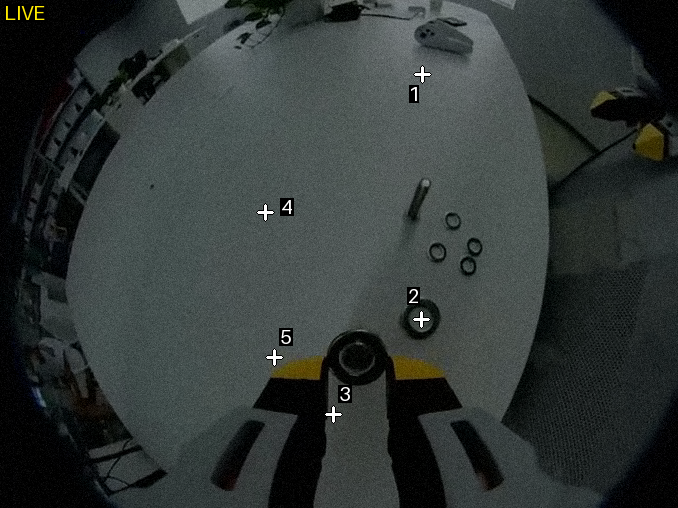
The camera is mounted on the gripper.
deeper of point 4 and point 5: point 4
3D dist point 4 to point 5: 149 millimeters
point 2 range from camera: 189 millimeters
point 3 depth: 173 millimeters
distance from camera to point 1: 274 millimeters
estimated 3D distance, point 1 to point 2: 385 millimeters
